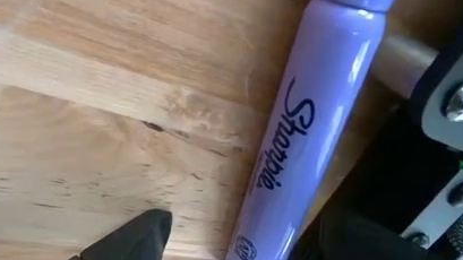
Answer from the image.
Left of the end effector or right of it, where's the lilac plastic marker?
right
vertical distance from gripper axis to the lilac plastic marker (gripper frame)? [cm] Round it.
up 3 centimetres
